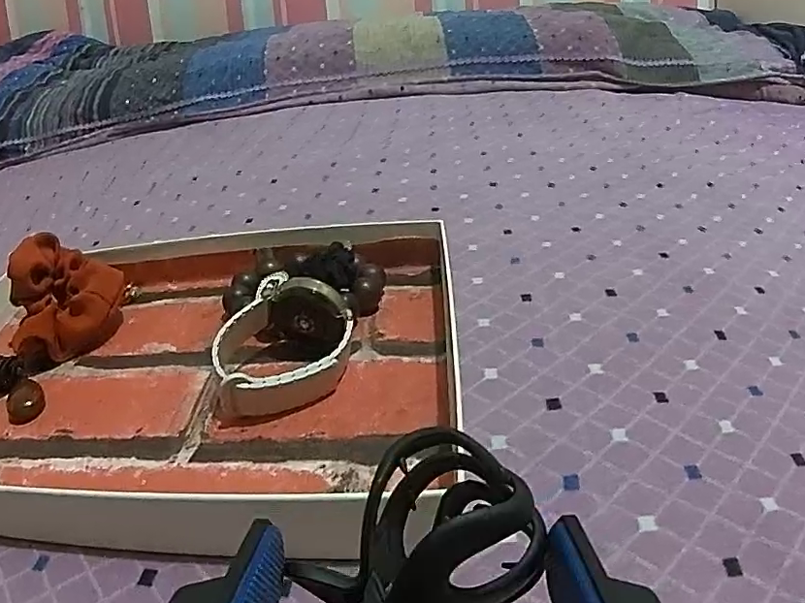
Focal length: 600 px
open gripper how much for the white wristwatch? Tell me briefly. The width of the white wristwatch is 66mm.
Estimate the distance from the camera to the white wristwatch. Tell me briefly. The depth of the white wristwatch is 298mm.
